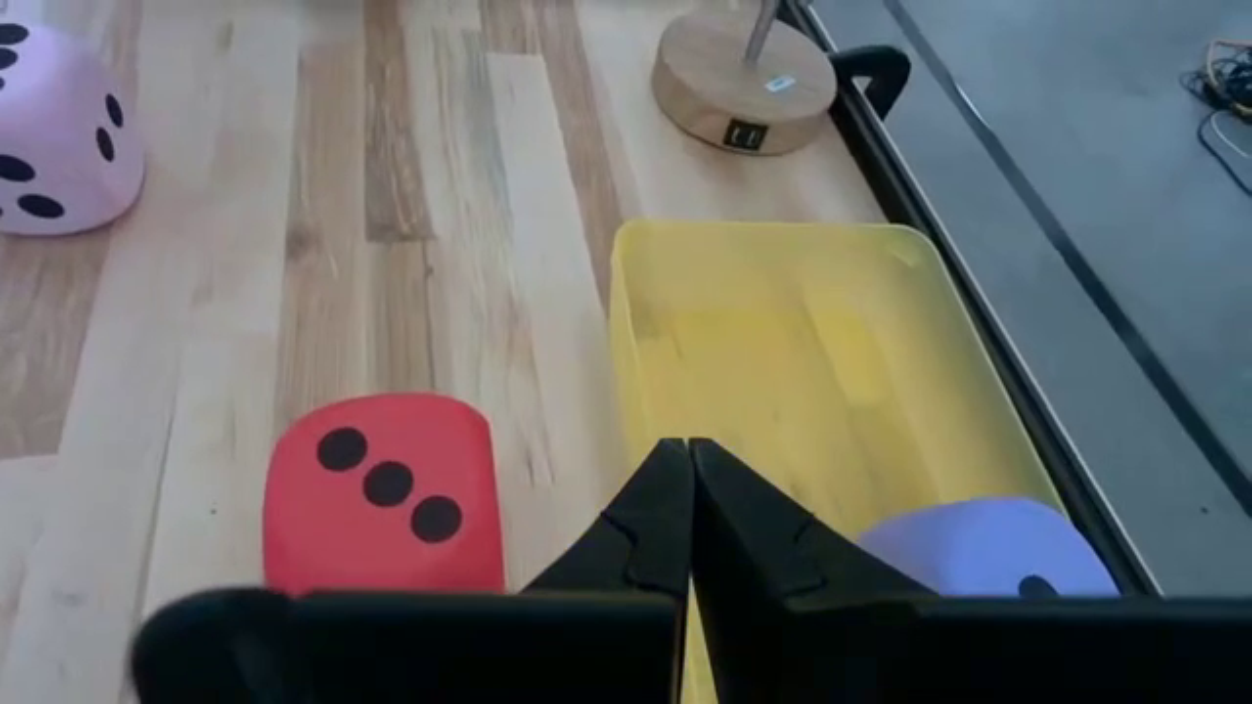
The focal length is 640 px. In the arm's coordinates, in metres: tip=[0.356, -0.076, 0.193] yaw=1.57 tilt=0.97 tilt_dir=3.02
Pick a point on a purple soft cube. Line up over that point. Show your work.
Purple soft cube: pixel (984, 546)
Going straight down, the gripper lands at: (569, 657)
Gap right in the picture ~ 0.154 m
Gap up in the picture ~ 0.031 m
Picture right, in the arm's axes = (cos(yaw), sin(yaw)) = (cos(1.57), sin(1.57)) = (0.001, 1.000)
Picture up, in the arm's axes = (-sin(yaw), cos(yaw)) = (-1.000, 0.001)
Move = gap right * picture right + gap up * picture up = 0.154 * (0.001, 1.000) + 0.031 * (-1.000, 0.001) = (-0.031, 0.154) m
Target = tip + move = (0.356, -0.076) + (-0.031, 0.154) = (0.325, 0.078) m
Distance to move = sqrt((-0.031)**2 + 0.154**2) = 0.157 m
Lined up before the move (within 0.02 m)? 0.157 >= 0.02, so no
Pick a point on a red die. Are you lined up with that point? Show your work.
Red die: pixel (380, 487)
Going straight down, the gripper lands at: (569, 657)
Gap right in the picture ~ -0.077 m
Gap up in the picture ~ 0.040 m
Picture right, in the arm's axes = (cos(yaw), sin(yaw)) = (cos(1.57), sin(1.57)) = (0.001, 1.000)
Picture up, in the arm's axes = (-sin(yaw), cos(yaw)) = (-1.000, 0.001)
Move = gap right * picture right + gap up * picture up = -0.077 * (0.001, 1.000) + 0.040 * (-1.000, 0.001) = (-0.040, -0.077) m
Target = tip + move = (0.356, -0.076) + (-0.040, -0.077) = (0.316, -0.153) m
Distance to move = sqrt((-0.040)**2 + (-0.077)**2) = 0.087 m
Lined up (within 0.02 m)? 0.087 >= 0.02, so no
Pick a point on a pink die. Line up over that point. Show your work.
Pink die: pixel (71, 149)
Going straight down, the gripper lands at: (569, 657)
Gap right in the picture ~ -0.261 m
Gap up in the picture ~ 0.210 m
Picture right, in the arm's axes = (cos(yaw), sin(yaw)) = (cos(1.57), sin(1.57)) = (0.001, 1.000)
Picture up, in the arm's axes = (-sin(yaw), cos(yaw)) = (-1.000, 0.001)
Move = gap right * picture right + gap up * picture up = -0.261 * (0.001, 1.000) + 0.210 * (-1.000, 0.001) = (-0.210, -0.261) m
Target = tip + move = (0.356, -0.076) + (-0.210, -0.261) = (0.146, -0.337) m
Distance to move = sqrt((-0.210)**2 + (-0.261)**2) = 0.335 m
Lined up before the move (within 0.02 m)? 0.335 >= 0.02, so no
